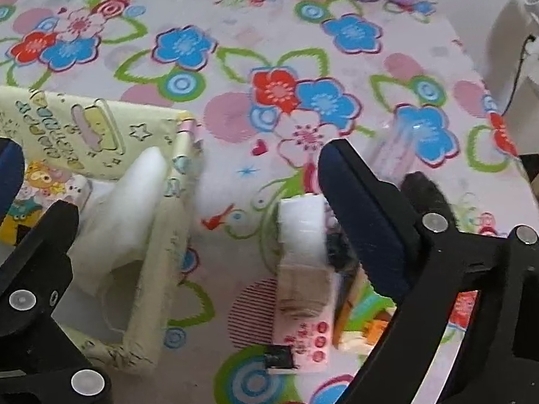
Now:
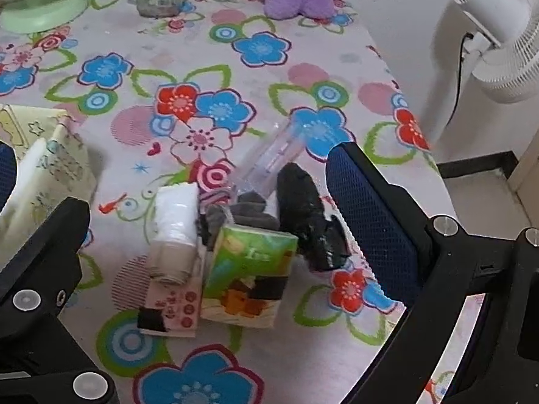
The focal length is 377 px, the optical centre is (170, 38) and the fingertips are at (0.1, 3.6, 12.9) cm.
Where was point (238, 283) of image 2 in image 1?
[383, 313]
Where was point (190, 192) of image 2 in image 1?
[318, 207]
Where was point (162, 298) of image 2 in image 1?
[292, 332]
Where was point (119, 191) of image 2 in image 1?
[225, 201]
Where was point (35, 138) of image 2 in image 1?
[141, 145]
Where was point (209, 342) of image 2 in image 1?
[338, 373]
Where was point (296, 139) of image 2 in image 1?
[411, 142]
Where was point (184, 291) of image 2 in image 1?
[315, 322]
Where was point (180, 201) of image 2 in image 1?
[308, 218]
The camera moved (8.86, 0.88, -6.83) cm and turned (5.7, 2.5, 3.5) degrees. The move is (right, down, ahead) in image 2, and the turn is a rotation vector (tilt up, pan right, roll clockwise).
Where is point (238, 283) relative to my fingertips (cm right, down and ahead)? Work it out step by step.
In image 1: (383, 313)
Lens distortion: too large to triangulate
Depth by eye ≈ 21.2 cm
Right of the camera ≈ 4.6 cm
Down from the camera ≈ 16.6 cm
Offset = (right, down, depth) − fingertips = (4.6, 16.6, 21.2) − (0.1, 3.6, 12.9) = (4.5, 13.0, 8.3) cm
Would closing now pinch that exact spot? no
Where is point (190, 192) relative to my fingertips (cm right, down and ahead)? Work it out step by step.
In image 1: (318, 207)
Lens distortion: too large to triangulate
Depth by eye ≈ 30.0 cm
Right of the camera ≈ 1.8 cm
Down from the camera ≈ 13.1 cm
Offset = (right, down, depth) − fingertips = (1.8, 13.1, 30.0) − (0.1, 3.6, 12.9) = (1.7, 9.5, 17.1) cm
Would closing now pinch that exact spot? no
